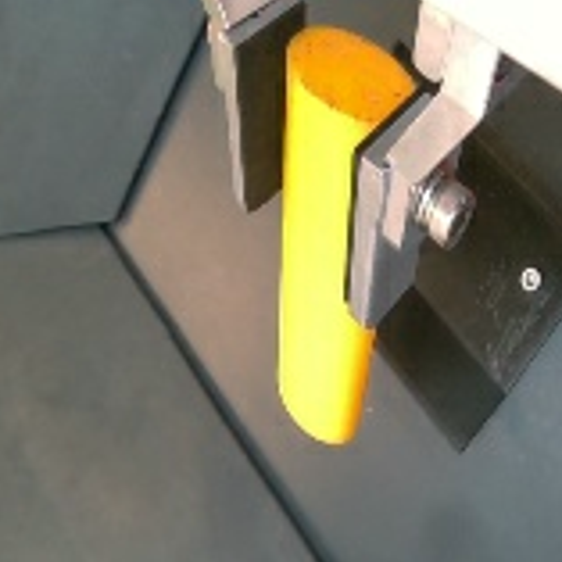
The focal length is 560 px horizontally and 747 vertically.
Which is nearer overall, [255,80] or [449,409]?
[255,80]

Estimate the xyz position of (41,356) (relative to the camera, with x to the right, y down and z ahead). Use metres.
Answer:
(-0.183, 0.044, 0.427)

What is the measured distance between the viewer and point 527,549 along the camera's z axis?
12.10 inches

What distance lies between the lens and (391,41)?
1.158ft

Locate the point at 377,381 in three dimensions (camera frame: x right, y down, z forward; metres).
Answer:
(0.062, 0.049, 0.356)

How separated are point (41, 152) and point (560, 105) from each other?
36.8 cm

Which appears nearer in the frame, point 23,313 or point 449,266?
point 449,266

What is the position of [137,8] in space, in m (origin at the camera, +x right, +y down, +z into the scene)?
(-0.102, -0.146, 0.415)

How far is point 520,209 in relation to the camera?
0.306 meters

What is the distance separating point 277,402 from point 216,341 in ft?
0.202

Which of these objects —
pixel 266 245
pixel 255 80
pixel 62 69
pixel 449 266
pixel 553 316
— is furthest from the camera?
pixel 62 69

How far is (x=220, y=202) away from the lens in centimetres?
42.1

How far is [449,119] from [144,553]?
32.7cm

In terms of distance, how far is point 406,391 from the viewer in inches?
13.61

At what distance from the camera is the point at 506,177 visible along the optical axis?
0.938 feet

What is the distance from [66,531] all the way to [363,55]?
0.331m

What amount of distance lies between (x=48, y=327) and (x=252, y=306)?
165 mm

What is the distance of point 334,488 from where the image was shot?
37.0 centimetres

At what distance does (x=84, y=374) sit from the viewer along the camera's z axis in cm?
42.2

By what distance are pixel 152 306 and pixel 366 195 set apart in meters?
0.361

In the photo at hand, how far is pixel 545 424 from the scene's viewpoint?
30.4cm

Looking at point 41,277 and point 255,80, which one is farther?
point 41,277

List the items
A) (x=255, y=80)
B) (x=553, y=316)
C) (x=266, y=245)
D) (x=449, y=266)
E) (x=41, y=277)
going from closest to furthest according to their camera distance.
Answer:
(x=255, y=80), (x=553, y=316), (x=449, y=266), (x=266, y=245), (x=41, y=277)
